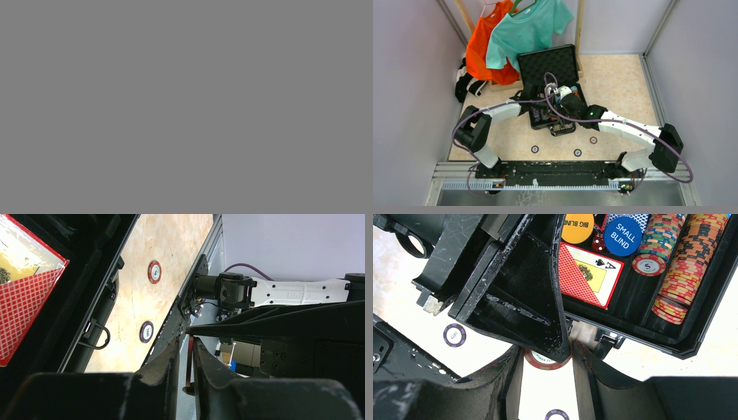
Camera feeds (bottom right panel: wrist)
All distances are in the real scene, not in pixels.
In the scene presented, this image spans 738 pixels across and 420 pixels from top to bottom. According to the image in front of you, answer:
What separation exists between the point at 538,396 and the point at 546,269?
24.7 cm

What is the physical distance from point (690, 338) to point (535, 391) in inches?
9.08

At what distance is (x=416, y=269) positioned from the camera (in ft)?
1.011

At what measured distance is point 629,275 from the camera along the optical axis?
0.255 meters

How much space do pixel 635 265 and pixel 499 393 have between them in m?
0.240

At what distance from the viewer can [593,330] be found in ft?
0.899

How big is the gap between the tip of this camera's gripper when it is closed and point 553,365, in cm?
1.9

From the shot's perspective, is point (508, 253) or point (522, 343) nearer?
point (508, 253)

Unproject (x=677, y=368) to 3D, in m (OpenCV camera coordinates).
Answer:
(0.180, 0.075, 0.271)

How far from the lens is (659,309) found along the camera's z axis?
23.1cm

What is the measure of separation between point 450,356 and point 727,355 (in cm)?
42.6

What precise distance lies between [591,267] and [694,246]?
0.395 feet

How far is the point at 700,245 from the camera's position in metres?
0.213

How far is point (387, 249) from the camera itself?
31.2 cm

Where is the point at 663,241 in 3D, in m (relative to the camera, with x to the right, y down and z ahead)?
(0.128, -0.091, 0.217)

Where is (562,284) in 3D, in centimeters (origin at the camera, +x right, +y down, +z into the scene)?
(0.9, -4.6, 25.3)

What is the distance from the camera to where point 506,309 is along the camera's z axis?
0.118 metres

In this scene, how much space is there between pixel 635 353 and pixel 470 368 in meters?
0.265

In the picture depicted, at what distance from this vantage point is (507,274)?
0.109m

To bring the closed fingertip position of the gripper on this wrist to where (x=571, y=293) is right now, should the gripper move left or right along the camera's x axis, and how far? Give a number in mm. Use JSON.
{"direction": "right", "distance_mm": 25}

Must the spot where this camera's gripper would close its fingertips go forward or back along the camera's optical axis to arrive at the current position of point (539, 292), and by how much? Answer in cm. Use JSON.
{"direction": "back", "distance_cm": 3.2}

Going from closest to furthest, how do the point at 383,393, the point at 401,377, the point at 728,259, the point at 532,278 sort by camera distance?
the point at 383,393
the point at 532,278
the point at 728,259
the point at 401,377

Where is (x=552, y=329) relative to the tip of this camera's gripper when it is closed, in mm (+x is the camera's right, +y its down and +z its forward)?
(2, -13, -18)

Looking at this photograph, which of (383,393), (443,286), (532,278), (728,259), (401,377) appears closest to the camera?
(383,393)

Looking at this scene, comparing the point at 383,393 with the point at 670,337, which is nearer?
the point at 383,393

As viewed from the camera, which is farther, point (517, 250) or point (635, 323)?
point (635, 323)

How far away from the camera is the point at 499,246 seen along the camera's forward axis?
3.49 inches
